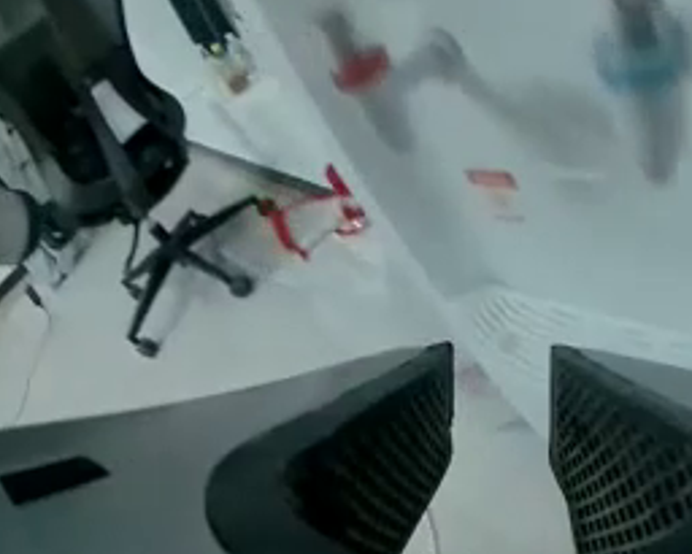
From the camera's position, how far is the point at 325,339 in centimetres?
105.6

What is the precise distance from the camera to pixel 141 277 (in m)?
1.607

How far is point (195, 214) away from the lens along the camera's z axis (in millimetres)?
1735

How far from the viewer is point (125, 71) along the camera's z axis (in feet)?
3.502

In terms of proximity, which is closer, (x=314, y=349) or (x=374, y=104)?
(x=374, y=104)

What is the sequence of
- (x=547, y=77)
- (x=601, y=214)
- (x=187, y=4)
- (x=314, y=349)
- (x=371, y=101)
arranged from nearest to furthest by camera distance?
(x=547, y=77)
(x=601, y=214)
(x=371, y=101)
(x=314, y=349)
(x=187, y=4)

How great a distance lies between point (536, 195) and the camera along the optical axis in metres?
0.193

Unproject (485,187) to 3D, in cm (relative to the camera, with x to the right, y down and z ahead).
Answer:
(7.7, -4.9, 21.9)

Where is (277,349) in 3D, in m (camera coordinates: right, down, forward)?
(-0.176, 0.186, 1.126)

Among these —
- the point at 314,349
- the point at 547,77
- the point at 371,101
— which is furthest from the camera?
the point at 314,349

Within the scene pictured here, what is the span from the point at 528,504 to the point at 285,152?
1.220 m

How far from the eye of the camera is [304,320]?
3.741 feet

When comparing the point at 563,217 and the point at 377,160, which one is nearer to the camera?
the point at 563,217

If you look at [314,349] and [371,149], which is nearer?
[371,149]

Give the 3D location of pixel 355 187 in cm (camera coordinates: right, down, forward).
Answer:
(0.5, -5.7, 26.8)

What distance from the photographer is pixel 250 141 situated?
5.390ft

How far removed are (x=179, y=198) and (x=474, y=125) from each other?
2.262m

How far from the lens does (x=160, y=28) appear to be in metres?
2.012

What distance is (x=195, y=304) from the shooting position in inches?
57.94

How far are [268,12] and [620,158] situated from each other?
184mm

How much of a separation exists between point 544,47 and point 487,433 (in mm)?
702

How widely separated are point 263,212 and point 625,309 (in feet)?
4.813

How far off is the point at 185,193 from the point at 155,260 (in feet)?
2.763
